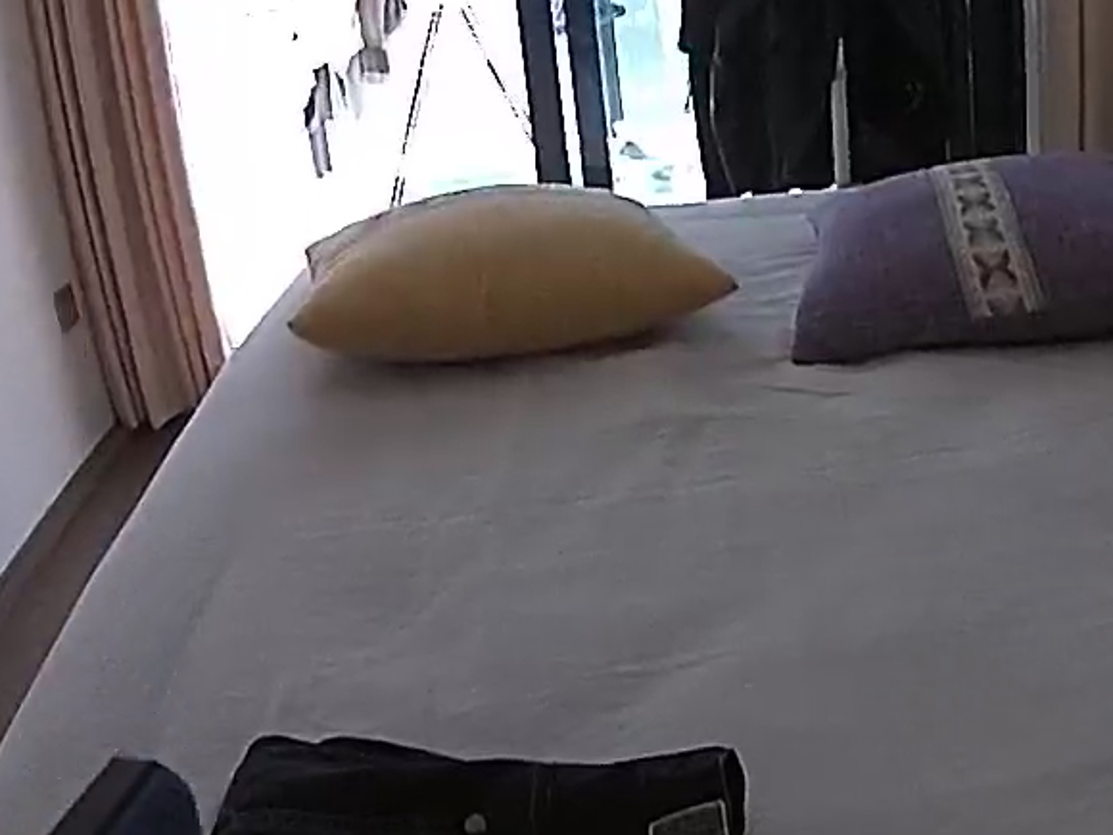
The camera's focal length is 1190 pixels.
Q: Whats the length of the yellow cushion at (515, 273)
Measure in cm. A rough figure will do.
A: approx. 40 cm
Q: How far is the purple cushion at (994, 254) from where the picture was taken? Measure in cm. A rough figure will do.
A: approx. 110 cm
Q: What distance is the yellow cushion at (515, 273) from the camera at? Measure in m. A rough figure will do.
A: approx. 1.12 m
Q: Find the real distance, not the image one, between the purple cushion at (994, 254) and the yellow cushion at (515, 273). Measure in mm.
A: approx. 457 mm
